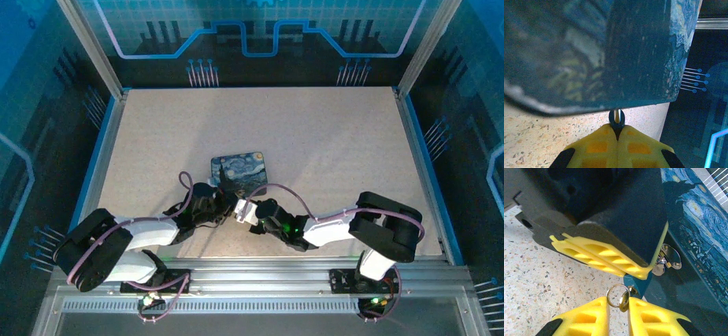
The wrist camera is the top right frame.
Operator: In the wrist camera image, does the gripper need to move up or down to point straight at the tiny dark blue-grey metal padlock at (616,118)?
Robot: up
